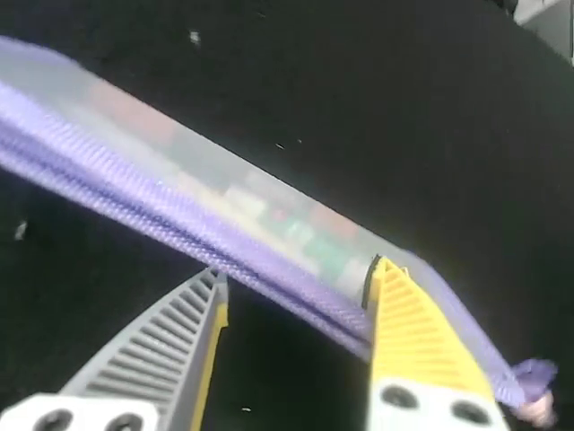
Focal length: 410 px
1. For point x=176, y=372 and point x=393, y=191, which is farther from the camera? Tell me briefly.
Looks like point x=393, y=191.
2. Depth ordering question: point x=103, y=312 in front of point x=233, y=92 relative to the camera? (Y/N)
Y.
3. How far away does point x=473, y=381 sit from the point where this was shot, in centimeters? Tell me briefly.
Estimated at 8.2 cm.
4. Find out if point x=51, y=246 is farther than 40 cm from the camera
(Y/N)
N.
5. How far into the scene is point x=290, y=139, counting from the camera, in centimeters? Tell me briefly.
It's about 24.9 cm away.
